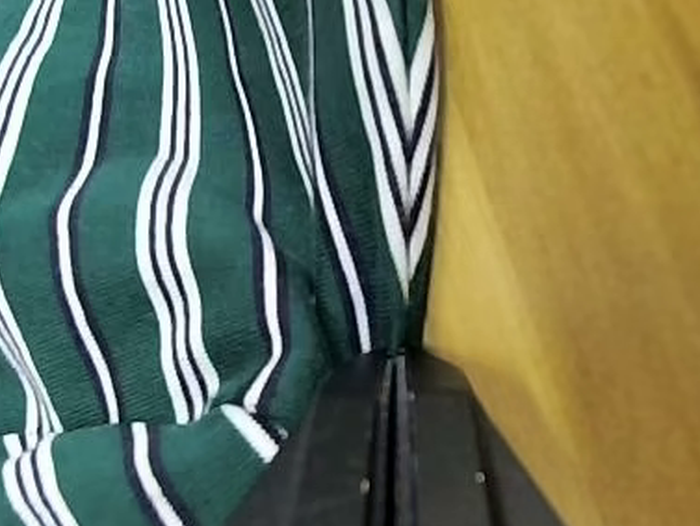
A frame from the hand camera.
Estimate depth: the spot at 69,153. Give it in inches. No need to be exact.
roughly 5 in

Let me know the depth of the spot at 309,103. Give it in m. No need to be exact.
roughly 0.10 m

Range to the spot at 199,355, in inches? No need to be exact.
roughly 4 in

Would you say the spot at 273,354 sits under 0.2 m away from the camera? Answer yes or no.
yes

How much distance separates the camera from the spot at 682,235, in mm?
roughly 66 mm

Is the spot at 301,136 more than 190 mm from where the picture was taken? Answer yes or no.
no

